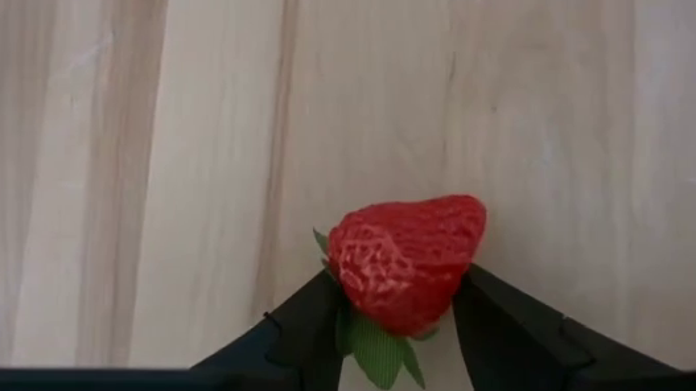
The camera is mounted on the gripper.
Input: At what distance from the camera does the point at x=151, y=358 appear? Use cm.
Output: I'd estimate 13.1 cm.
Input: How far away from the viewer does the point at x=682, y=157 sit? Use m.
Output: About 0.102 m.
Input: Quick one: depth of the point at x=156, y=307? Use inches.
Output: Maybe 5.2 in.
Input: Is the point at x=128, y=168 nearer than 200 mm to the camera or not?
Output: Yes
